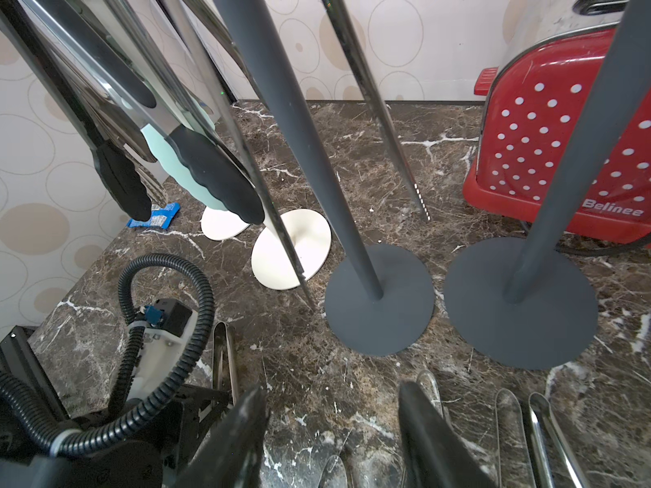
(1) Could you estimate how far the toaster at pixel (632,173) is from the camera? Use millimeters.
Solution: Its depth is about 224 millimeters.
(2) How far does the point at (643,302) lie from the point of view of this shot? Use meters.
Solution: The point at (643,302) sits about 0.25 meters away.
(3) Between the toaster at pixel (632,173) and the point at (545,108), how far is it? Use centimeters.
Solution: Straight line: 9 centimeters.
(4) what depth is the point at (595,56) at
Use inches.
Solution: Around 7 inches.
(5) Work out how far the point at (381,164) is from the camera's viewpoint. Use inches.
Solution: Its depth is about 18 inches.
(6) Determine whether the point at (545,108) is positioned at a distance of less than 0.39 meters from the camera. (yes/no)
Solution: Yes
